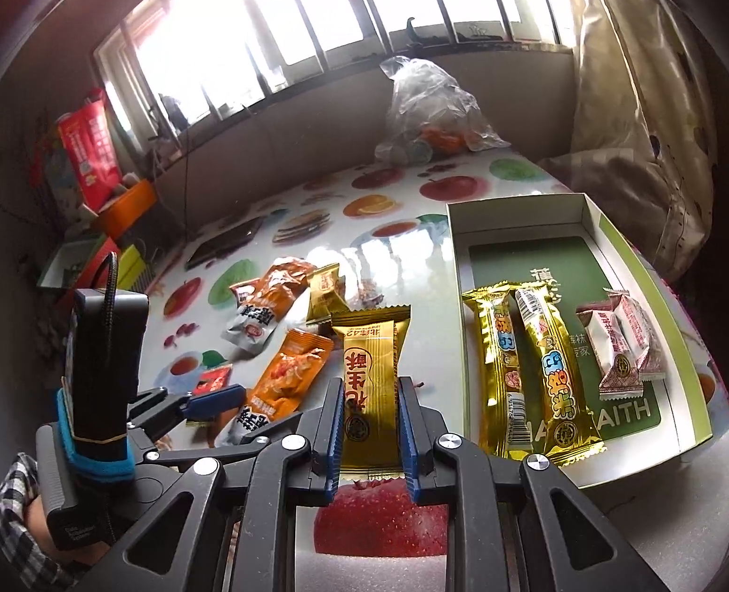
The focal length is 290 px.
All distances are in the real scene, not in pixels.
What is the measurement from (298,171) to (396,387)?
61.5 centimetres

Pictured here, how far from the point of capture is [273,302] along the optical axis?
0.920 feet

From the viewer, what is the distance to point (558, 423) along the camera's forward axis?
0.367 feet

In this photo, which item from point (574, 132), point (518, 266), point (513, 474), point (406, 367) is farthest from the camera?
point (574, 132)

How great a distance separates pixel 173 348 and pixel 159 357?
28 mm

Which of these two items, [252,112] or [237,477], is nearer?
[237,477]

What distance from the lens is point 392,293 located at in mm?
250

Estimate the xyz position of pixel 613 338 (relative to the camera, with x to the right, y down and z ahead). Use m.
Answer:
(0.150, 0.023, 0.125)

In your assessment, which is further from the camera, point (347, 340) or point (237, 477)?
point (347, 340)

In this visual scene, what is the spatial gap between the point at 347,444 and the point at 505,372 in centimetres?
9.3

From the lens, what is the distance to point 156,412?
5.44 inches

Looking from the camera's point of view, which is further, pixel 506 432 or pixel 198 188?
pixel 198 188

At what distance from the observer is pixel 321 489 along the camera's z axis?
0.063m

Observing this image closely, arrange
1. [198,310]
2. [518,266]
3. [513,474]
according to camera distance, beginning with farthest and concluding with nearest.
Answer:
[198,310] → [518,266] → [513,474]

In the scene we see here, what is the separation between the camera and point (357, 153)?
0.579m

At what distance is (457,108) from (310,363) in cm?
42.5

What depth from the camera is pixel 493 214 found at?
25.0 cm

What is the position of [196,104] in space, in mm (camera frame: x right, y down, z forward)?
(-418, -485, 516)

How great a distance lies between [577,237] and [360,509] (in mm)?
286

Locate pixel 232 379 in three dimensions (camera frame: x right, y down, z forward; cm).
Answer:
(-12.0, 7.5, 23.6)

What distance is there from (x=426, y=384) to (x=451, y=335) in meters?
0.042

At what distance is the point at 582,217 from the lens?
0.735 ft

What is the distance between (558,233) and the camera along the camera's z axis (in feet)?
0.761
